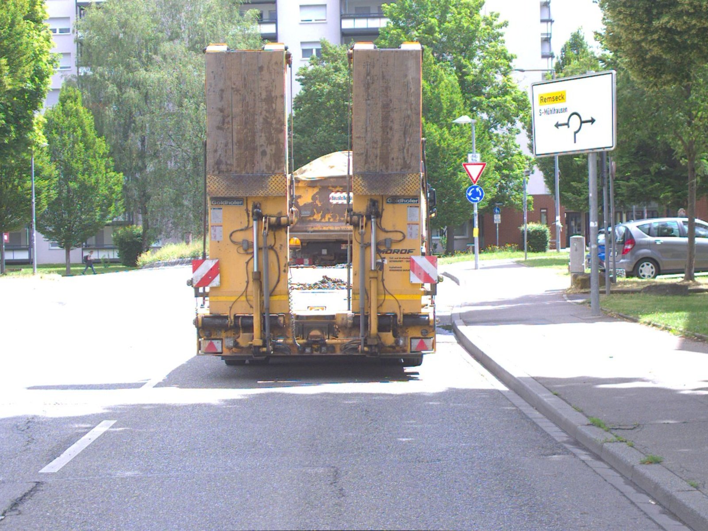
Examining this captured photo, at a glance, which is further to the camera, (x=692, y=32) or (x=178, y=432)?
(x=692, y=32)

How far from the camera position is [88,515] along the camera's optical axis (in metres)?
8.39

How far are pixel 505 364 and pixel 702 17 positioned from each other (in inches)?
497

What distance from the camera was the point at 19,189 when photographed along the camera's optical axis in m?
61.4

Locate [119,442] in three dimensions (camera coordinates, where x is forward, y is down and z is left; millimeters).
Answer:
(11355, 1319, 1756)

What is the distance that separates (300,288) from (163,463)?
338 inches

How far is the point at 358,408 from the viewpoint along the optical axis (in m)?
13.5

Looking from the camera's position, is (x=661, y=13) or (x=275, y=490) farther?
(x=661, y=13)

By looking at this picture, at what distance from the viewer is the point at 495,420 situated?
1278 cm

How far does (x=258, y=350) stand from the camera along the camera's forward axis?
15.6m

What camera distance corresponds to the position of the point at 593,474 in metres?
9.84

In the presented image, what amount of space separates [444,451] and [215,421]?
2.61m

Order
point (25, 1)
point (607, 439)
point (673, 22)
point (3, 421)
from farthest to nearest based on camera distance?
point (25, 1) > point (673, 22) > point (3, 421) > point (607, 439)

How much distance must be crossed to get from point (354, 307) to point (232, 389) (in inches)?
64.7

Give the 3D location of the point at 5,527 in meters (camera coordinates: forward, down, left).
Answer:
(8.12, 1.40, 1.87)

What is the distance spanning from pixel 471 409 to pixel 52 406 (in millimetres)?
3798

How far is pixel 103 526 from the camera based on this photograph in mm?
8017

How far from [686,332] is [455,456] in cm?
1017

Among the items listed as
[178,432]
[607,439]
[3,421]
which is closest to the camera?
[607,439]

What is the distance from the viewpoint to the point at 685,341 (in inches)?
756

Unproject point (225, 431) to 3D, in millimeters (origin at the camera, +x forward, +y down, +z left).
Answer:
(12108, 1314, 1026)

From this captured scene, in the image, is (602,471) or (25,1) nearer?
(602,471)

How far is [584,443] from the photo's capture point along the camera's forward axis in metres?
11.3
